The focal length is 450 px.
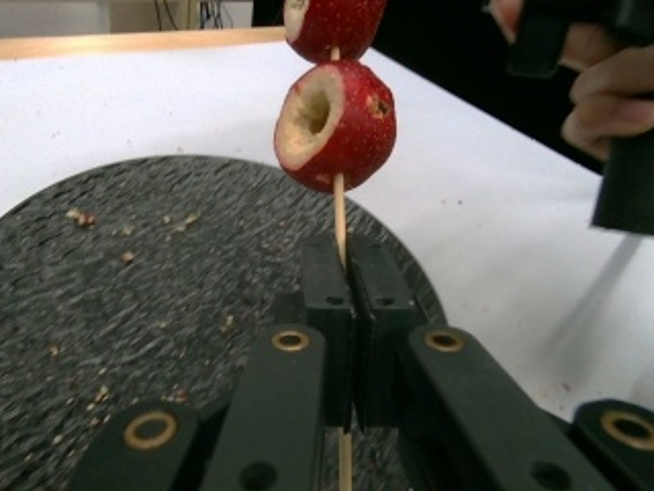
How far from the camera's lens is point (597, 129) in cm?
16.3

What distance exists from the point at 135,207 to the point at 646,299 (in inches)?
13.05

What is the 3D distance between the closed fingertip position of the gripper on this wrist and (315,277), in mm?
26

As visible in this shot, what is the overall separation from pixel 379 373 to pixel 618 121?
0.441 feet

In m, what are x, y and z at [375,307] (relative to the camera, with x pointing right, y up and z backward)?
(0.008, -0.011, -0.078)

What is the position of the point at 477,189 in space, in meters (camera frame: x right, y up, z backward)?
(0.121, 0.046, -0.369)

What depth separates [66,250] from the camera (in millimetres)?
193

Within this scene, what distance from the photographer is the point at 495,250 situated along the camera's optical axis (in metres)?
0.309

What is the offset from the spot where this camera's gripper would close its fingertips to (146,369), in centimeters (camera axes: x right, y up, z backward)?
(-7.2, -4.1, -5.4)

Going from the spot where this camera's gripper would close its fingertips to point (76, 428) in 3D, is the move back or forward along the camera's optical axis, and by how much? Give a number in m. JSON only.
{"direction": "forward", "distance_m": 0.027}

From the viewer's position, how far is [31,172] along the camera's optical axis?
0.246 metres

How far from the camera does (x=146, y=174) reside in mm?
240

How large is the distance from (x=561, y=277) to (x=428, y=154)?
0.490 feet

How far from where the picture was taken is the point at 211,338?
188 mm

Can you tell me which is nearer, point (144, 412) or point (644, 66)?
point (144, 412)

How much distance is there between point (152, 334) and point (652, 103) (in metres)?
0.199

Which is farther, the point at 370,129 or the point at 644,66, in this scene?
the point at 644,66

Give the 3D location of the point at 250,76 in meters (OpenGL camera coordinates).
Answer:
(-0.074, 0.162, -0.421)

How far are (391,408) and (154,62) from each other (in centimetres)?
40.8

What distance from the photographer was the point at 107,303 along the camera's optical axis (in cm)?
18.3

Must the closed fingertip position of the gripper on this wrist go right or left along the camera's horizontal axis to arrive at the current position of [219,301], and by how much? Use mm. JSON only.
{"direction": "left", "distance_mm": 51}

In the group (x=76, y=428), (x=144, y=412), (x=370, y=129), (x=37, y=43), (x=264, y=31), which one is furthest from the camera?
(x=264, y=31)

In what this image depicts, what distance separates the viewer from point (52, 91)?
0.315 m

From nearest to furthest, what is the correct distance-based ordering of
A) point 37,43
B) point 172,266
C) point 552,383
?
1. point 172,266
2. point 552,383
3. point 37,43

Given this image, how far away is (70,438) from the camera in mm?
138

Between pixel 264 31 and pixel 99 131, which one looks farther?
pixel 264 31

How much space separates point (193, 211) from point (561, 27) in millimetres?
185
